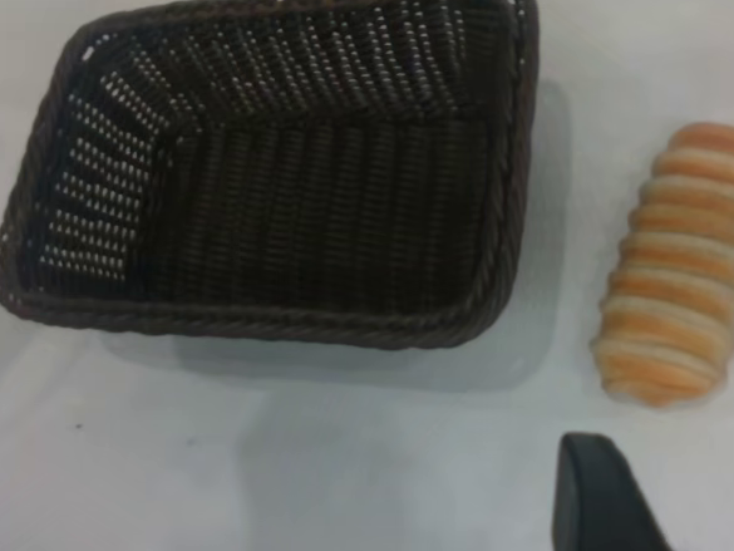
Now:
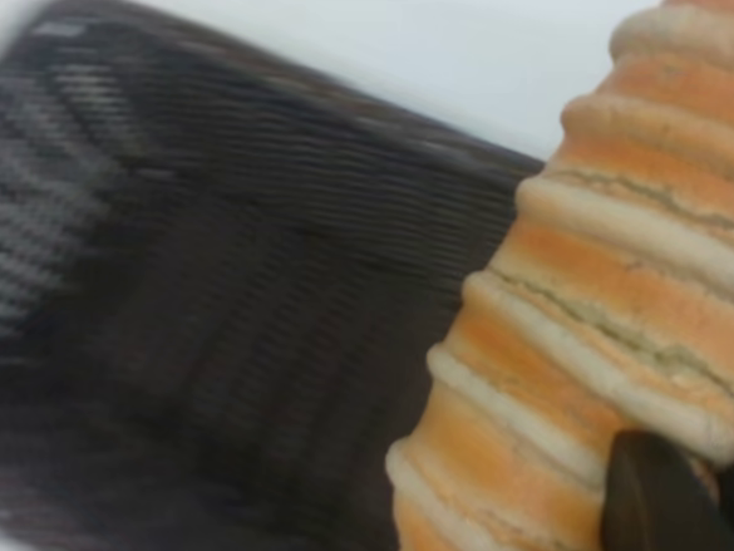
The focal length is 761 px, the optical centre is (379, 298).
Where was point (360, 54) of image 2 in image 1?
hidden
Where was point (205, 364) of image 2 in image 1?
[257, 246]
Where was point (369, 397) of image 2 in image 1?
[373, 213]
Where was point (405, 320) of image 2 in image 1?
[376, 157]
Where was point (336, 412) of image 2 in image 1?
[355, 232]
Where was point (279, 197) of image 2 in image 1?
[257, 119]
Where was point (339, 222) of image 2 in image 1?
[303, 114]
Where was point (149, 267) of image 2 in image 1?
[194, 208]
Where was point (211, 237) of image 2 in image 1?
[226, 171]
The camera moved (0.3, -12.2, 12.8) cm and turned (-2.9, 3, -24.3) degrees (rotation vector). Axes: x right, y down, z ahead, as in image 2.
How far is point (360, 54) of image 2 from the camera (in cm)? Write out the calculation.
Same point in image 1: hidden, so can't triangulate
Depth ≈ 41.9 cm
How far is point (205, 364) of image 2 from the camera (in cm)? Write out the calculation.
Same point in image 1: (257, 246)
Lens distortion: small
Without the rotation = (257, 246) rotated by (2.9, -3, 24.3) degrees = (257, 153)
Disparity in y = 153 − 364 = -211 px
Pixels from centre = 153 − 298 = -145 px
Depth = (focal length × move down − pixels from centre × move ahead) ÷ disparity = (761 × (-12.2) − (-145) × 12.8) ÷ (-211) = (-9284.2 − (-1856)) ÷ (-211) = -7428.2 ÷ (-211) = 35.2 cm
